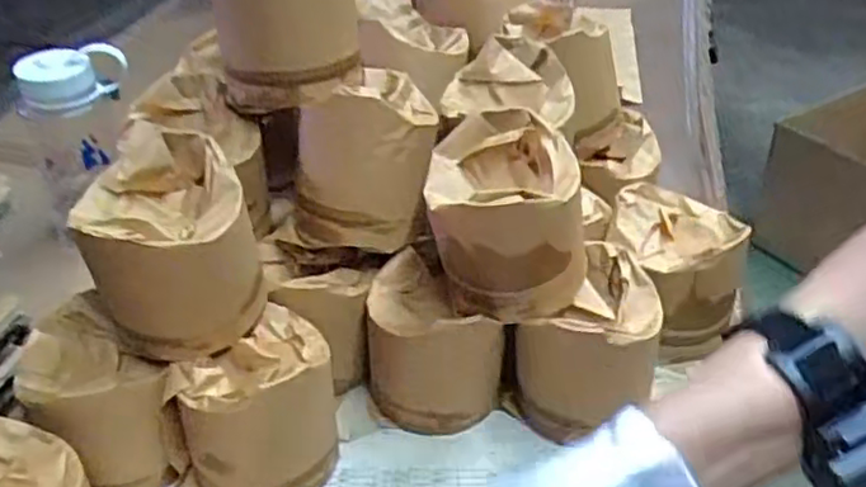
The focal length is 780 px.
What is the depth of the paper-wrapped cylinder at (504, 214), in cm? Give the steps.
Edges: (504, 108), (504, 322)
True size ≈ 15.1 cm
Size in pixels = 322 − 108 = 214 px
Distance = focal length × true size / size in pixels = 780 × 15.1 / 214 = 55.0 cm
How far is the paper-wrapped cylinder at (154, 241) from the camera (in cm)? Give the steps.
Edges: (165, 125), (165, 361)
True size ≈ 15.6 cm
Size in pixels = 361 − 125 = 236 px
Distance = focal length × true size / size in pixels = 780 × 15.6 / 236 = 51.6 cm
